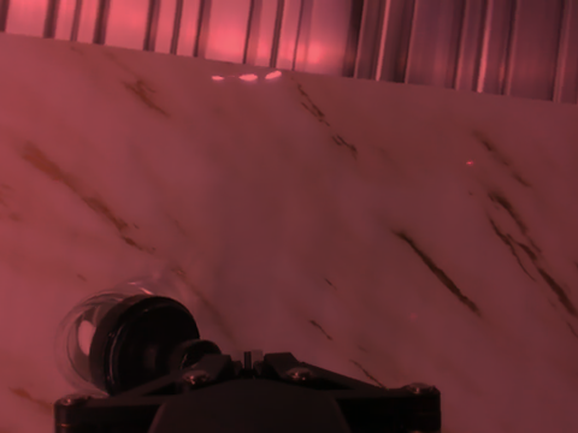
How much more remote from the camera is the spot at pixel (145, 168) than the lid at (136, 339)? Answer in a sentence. From the viewpoint, the spot at pixel (145, 168) is farther than the lid at (136, 339) by approximately 13.2 centimeters.
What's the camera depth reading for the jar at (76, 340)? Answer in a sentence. Along the camera's viewing axis, the jar at (76, 340) is 32.0 centimeters out.
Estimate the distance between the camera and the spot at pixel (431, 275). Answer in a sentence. In this image, the depth of the spot at pixel (431, 275) is roughly 43.1 centimeters.
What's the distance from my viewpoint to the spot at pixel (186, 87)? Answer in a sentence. From the look of it, the spot at pixel (186, 87) is 42.5 centimeters from the camera.
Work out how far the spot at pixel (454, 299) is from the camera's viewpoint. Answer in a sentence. The spot at pixel (454, 299) lies at roughly 43.2 centimeters from the camera.
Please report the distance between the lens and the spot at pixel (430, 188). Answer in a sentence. The spot at pixel (430, 188) sits 43.2 centimeters from the camera.
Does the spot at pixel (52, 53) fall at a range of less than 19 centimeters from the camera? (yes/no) no
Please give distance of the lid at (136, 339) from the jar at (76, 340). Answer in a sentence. The straight-line distance between the lid at (136, 339) and the jar at (76, 340) is 5.3 centimeters.
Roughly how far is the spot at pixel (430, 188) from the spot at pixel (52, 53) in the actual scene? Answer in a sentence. The Euclidean distance from the spot at pixel (430, 188) to the spot at pixel (52, 53) measures 31.6 centimeters.
